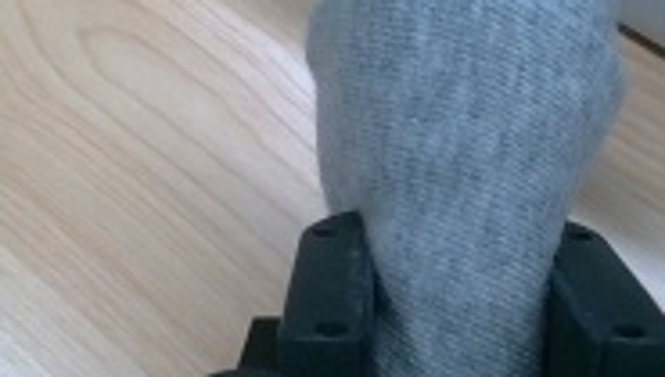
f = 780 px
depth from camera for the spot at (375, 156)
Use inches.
4 inches.
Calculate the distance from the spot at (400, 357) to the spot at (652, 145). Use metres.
I'd say 0.10 metres.
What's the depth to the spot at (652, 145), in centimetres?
I'd say 16 centimetres.
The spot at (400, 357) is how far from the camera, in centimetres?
Roughly 9 centimetres.
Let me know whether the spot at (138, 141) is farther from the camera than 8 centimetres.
yes
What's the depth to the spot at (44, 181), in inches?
Estimated at 7 inches.
